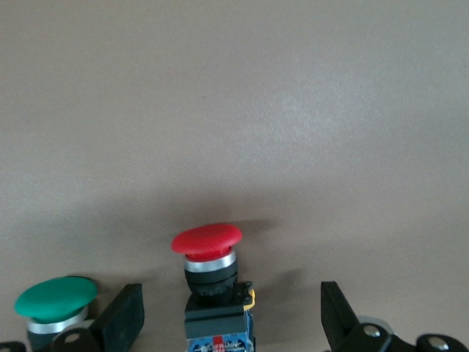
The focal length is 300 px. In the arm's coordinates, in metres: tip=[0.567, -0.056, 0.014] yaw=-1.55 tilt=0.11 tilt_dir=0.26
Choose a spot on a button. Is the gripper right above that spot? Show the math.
Button: at (210, 291)
Spot straight below the gripper: (232, 285)
Error right in the image ≈ -0.012 m
Error up in the image ≈ -0.003 m
Image right, in the arm's axes = (cos(yaw), sin(yaw)) = (cos(-1.55), sin(-1.55)) = (0.021, -1.000)
Image up, in the arm's axes = (-sin(yaw), cos(yaw)) = (1.000, 0.021)
Move = error right * image right + error up * image up = -0.012 * (0.021, -1.000) + (-0.003) * (1.000, 0.021) = (-0.003, 0.012) m
New position = tip + move = (0.567, -0.056) + (-0.003, 0.012) = (0.564, -0.044) m
Distance to move = sqrt((-0.003)^2 + 0.012^2) = 0.012 m
Lined up (within 0.02 m)? 0.012 < 0.02, so yes
